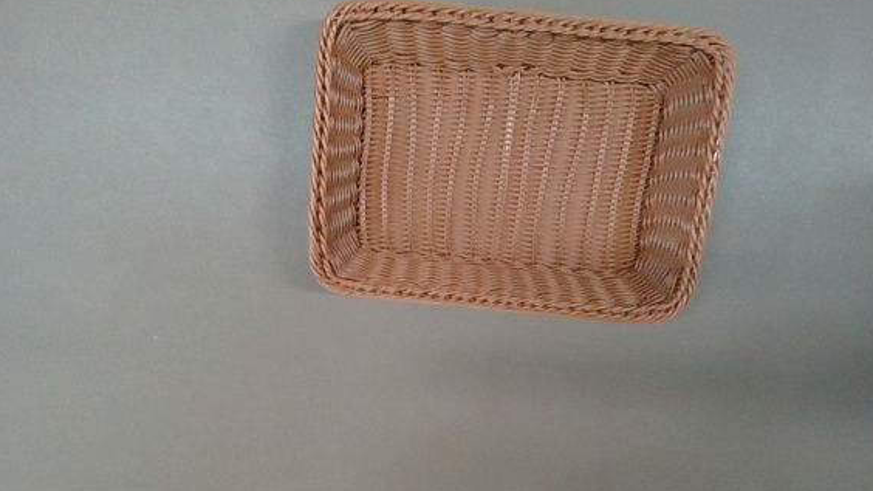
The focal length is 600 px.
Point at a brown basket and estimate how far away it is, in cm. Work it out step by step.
Position in the image: (514, 160)
Opposite edges: (315, 142), (715, 179)
Size in pixels = sqrt((715 - 315)**2 + (179 - 142)**2) = 402 px
Actual size ~ 34.2 cm
Depth = focal length * actual size / size in pixels = 600 * 34.2 / 402 = 51.0 cm
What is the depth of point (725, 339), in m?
0.607
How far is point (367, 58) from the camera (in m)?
0.537
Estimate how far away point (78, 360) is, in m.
0.632
